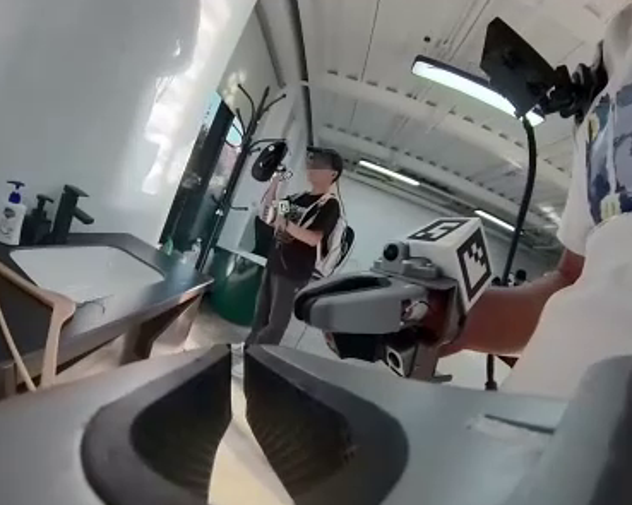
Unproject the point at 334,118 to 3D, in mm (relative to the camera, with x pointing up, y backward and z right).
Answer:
(2069, -3831, 375)

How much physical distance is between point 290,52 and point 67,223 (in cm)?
244.8

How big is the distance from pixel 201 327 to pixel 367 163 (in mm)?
3905

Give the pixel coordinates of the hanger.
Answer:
[33, 327]

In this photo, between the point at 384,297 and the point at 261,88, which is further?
the point at 261,88

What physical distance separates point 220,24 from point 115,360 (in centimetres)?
152.2

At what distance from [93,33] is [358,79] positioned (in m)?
2.84

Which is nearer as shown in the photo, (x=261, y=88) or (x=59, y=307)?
(x=59, y=307)

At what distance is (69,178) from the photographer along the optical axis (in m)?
0.56

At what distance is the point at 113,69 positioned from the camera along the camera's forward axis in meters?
0.54

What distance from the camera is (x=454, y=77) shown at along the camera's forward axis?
1.69 meters

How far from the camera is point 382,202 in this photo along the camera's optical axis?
484.5cm

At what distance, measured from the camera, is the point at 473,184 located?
13.462 feet

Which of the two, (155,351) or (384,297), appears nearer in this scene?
(384,297)

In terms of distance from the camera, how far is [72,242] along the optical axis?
0.60 m

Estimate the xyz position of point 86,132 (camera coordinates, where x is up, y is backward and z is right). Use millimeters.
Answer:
(380, -550, -708)

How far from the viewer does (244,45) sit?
5.107 ft

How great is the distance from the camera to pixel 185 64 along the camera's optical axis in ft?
2.86
